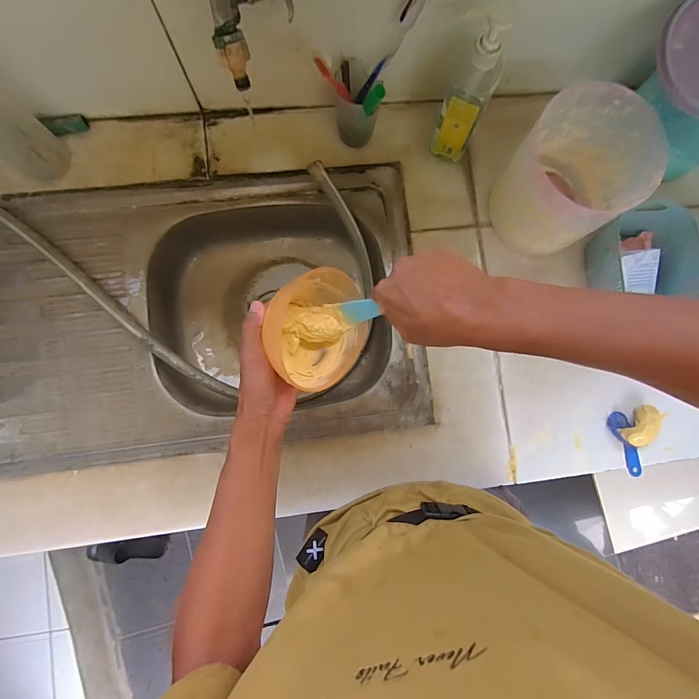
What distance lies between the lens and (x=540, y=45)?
0.568 m

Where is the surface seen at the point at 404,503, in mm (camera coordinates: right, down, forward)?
(66, 182, 432)

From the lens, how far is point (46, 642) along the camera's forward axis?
1.087m

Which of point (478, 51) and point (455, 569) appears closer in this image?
point (455, 569)

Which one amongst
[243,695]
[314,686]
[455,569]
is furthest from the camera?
[455,569]

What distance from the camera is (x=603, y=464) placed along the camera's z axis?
550 mm

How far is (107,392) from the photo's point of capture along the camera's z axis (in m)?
0.543

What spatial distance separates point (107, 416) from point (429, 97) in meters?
0.674

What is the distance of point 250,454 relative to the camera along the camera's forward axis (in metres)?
0.374

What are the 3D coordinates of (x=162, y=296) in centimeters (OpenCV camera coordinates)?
(-28.6, -7.9, 59.7)

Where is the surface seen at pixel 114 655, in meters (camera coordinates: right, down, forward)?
(-0.772, 1.013, 1.203)

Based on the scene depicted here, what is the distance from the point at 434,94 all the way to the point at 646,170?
0.316m

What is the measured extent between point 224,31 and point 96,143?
0.312 meters

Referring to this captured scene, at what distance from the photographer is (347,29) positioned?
0.501 m

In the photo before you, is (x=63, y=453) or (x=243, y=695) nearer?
(x=243, y=695)

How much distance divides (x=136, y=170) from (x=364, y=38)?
361 mm

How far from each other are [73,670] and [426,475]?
52.32 inches

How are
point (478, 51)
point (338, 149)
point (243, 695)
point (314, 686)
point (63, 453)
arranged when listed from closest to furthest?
1. point (314, 686)
2. point (243, 695)
3. point (478, 51)
4. point (63, 453)
5. point (338, 149)

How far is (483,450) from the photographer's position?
54.4 cm

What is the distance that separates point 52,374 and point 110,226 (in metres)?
0.226

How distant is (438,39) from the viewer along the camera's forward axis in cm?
55.0

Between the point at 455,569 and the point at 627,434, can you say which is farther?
the point at 627,434

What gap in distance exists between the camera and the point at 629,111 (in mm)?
473
